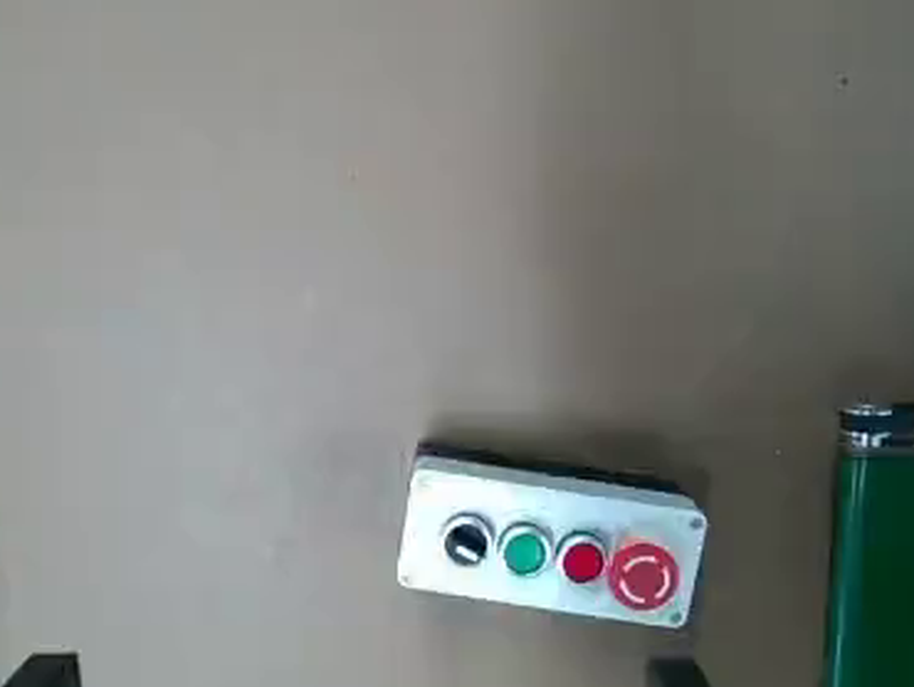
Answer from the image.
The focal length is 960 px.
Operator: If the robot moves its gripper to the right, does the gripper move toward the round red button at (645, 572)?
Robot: yes
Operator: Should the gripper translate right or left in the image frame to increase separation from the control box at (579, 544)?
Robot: left
